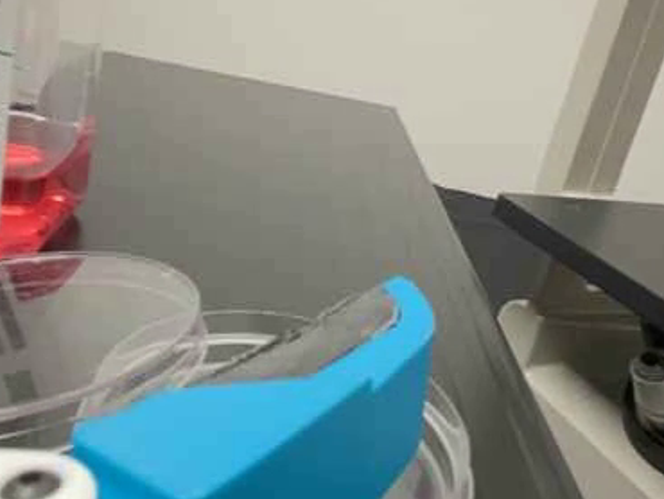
[request] Range to the point at (x=623, y=209), in metres? Number only.
[reply] 0.407
[request] How far from the camera would you say the point at (x=49, y=209) is, in metres? Number only.
[reply] 0.268
[request] In this picture, how far from the camera is the point at (x=198, y=0), in metres? Number only.
[reply] 1.014
[request] Distance of the point at (x=593, y=78) from camera < 1 metre? True or false?
[reply] True.
